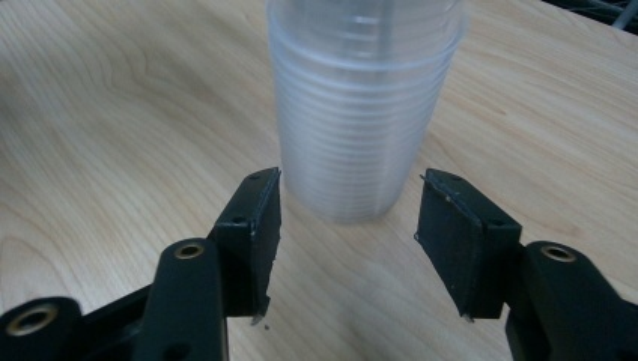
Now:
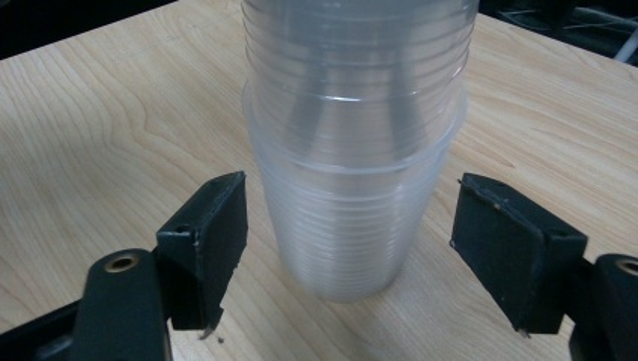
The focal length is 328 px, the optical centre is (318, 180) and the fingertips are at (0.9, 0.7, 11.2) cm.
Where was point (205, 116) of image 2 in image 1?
[207, 62]
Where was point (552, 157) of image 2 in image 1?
[541, 106]
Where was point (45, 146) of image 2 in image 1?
[44, 87]
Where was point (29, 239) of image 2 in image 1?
[36, 171]
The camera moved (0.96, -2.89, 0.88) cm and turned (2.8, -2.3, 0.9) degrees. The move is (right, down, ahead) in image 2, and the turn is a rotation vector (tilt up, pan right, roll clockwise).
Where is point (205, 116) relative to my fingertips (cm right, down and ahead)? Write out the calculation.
In image 1: (207, 62)
Lens distortion: small
Corrected for the turn = (207, 62) rotated by (-2.8, 2.3, -0.9) degrees = (221, 83)
Parallax in y = 83 - 116 = -33 px
Pixels from centre = 83 - 180 = -97 px
Depth = (focal length * move down - pixels from centre * move ahead) / parallax = (328 * (-2.89) - (-97) * 0.88) / (-33) = (-947.92 - (-85.36)) / (-33) = -862.56 / (-33) = 26.1 cm
Right of the camera = (x - centre x) * depth / focal length = (205 - 318) * 26.1 / 328 = -9.0 cm
Down from the camera = (y - centre y) * depth / focal length = (116 - 180) * 26.1 / 328 = -5.1 cm
From the fingertips = (right, down, depth) - fingertips = (-9.0, -5.1, 26.1) - (0.9, 0.7, 11.2) = (-9.9, -5.8, 14.9) cm
Between the fingers? no
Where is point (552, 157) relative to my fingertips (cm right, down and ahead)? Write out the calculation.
In image 1: (541, 106)
Lens distortion: small
Corrected for the turn = (541, 106) rotated by (-2.8, 2.3, -0.9) degrees = (557, 117)
Parallax in y = 117 - 157 = -40 px
Pixels from centre = 117 - 180 = -63 px
Depth = (focal length * move down - pixels from centre * move ahead) / parallax = (328 * (-2.89) - (-63) * 0.88) / (-40) = (-947.92 - (-55.44)) / (-40) = -892.48 / (-40) = 22.3 cm
Right of the camera ≈ 16.1 cm
Down from the camera ≈ -1.6 cm
From the fingertips = (right, down, depth) - fingertips = (16.1, -1.6, 22.3) - (0.9, 0.7, 11.2) = (15.2, -2.3, 11.1) cm
Between the fingers? no
